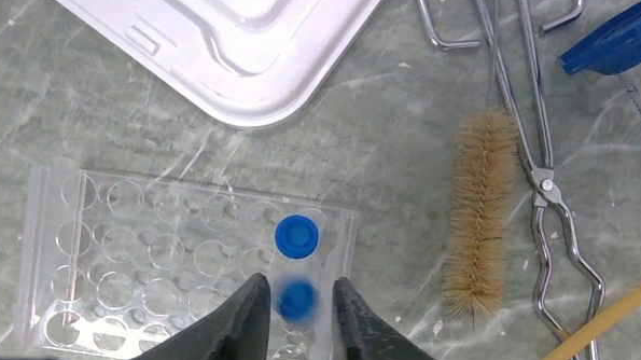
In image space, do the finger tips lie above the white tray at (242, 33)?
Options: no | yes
no
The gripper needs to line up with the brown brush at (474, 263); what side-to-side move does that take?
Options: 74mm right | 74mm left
74mm right
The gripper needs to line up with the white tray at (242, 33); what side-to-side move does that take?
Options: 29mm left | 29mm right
29mm left
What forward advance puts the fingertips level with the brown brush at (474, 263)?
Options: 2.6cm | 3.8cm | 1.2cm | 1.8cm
3.8cm
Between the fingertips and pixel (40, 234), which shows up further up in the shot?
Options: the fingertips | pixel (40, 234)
pixel (40, 234)
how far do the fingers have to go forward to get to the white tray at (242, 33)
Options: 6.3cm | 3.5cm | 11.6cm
11.6cm
